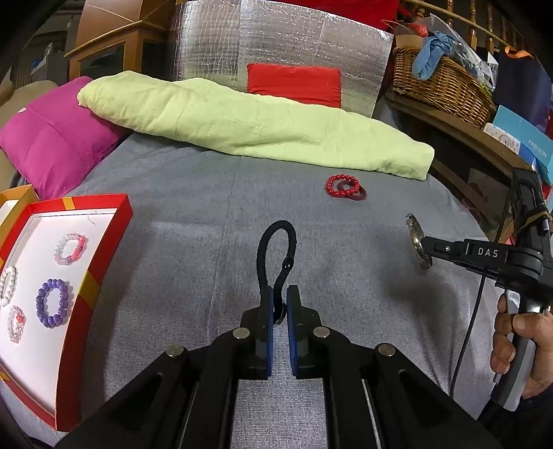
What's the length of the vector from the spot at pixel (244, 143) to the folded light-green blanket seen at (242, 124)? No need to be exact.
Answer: 4 centimetres
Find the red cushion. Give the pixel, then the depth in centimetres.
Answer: (293, 85), 70 centimetres
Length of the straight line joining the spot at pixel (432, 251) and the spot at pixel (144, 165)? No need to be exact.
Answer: 45 centimetres
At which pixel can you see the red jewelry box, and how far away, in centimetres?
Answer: (104, 238), 16 centimetres
